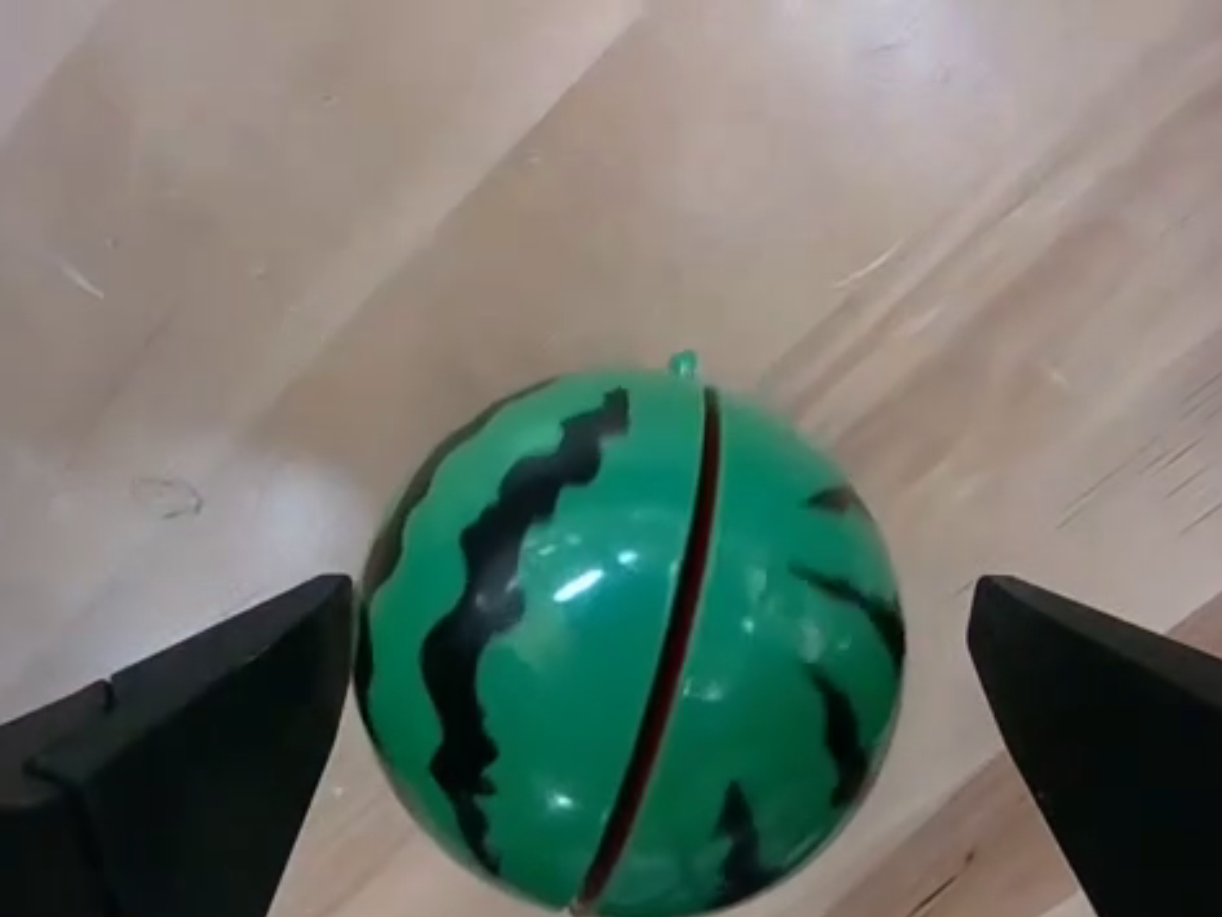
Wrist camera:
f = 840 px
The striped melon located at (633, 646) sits 8.4 centimeters from the camera.
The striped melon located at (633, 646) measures 6.4 centimeters across.
